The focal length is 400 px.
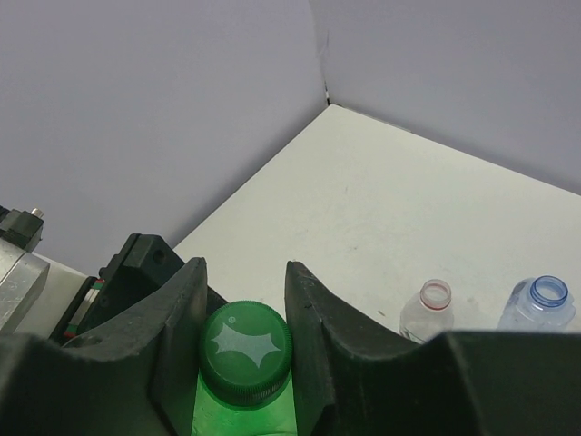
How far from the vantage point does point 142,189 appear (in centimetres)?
67.4

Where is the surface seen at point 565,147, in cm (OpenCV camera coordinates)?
(41.6, -10.7, 63.5)

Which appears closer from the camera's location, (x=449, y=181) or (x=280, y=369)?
(x=280, y=369)

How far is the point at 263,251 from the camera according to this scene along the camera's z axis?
0.730 metres

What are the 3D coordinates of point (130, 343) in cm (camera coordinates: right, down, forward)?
(-2.9, 2.3, 6.8)

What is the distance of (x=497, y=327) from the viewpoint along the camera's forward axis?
555 millimetres

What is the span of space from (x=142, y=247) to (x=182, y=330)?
113mm

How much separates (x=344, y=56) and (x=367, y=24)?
0.330 ft

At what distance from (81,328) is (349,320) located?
5.32 inches

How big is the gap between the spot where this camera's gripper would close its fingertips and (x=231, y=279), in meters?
0.573

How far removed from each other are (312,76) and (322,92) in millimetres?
58

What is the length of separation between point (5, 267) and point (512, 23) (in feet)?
2.112

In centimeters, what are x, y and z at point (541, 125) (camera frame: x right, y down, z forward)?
(38.1, -14.1, 63.4)

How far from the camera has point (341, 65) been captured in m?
0.833

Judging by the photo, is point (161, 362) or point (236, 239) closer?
point (161, 362)

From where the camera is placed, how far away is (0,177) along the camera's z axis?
497mm

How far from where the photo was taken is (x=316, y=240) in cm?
71.9

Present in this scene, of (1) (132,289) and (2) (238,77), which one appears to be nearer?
(1) (132,289)

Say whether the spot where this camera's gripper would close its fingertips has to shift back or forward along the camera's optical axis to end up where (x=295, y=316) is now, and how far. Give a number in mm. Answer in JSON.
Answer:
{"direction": "back", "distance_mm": 32}

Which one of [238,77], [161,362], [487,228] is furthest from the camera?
[238,77]

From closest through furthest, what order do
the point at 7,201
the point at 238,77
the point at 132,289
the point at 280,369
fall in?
the point at 280,369, the point at 132,289, the point at 7,201, the point at 238,77

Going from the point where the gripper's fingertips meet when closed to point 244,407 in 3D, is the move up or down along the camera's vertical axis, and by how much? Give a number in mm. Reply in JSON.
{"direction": "down", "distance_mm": 38}

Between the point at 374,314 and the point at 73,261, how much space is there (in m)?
0.502

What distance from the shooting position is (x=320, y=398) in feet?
0.258

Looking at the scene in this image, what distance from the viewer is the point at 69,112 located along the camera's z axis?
527 mm

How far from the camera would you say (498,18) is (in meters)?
0.561

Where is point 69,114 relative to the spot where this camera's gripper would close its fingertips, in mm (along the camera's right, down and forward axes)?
(-296, -164, 380)
